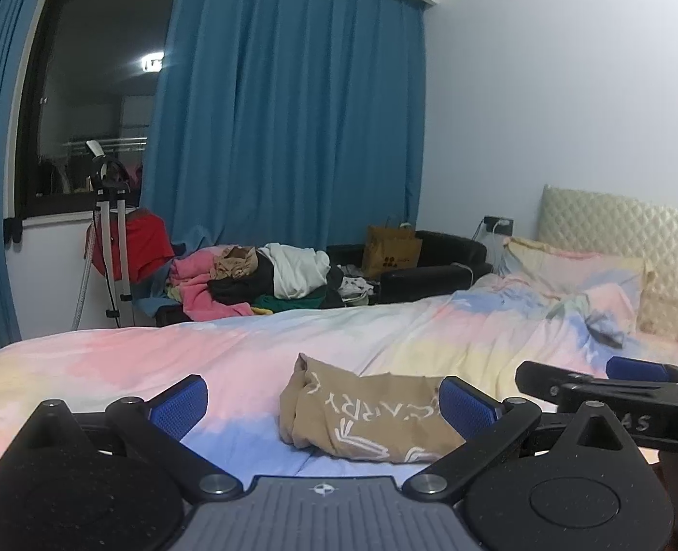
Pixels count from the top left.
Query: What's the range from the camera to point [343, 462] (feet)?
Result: 1.4
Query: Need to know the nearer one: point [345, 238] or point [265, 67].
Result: point [265, 67]
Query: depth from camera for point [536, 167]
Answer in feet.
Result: 5.3
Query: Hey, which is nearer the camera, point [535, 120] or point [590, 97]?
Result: point [590, 97]
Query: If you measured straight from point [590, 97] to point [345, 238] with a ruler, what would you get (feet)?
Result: 5.3
